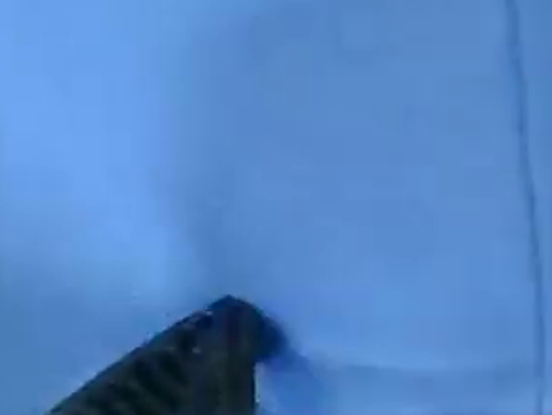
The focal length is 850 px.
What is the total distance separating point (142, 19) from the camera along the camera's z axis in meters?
0.11

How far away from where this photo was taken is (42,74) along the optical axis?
113 millimetres

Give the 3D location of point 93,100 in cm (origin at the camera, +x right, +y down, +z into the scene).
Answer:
(-2.4, -1.4, 11.4)

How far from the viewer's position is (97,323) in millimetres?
134

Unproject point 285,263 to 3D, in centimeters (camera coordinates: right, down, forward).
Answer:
(0.1, 0.8, 12.7)

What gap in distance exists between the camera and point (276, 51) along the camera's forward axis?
0.11m

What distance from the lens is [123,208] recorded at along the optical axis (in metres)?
0.12

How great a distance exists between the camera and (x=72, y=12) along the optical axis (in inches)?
4.27

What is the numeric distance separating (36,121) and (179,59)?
22 millimetres

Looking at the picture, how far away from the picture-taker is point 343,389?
0.451 feet

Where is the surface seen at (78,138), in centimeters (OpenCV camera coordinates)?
(-2.7, -0.9, 11.8)

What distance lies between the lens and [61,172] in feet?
0.40

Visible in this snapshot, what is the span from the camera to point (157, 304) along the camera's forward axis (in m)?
0.13
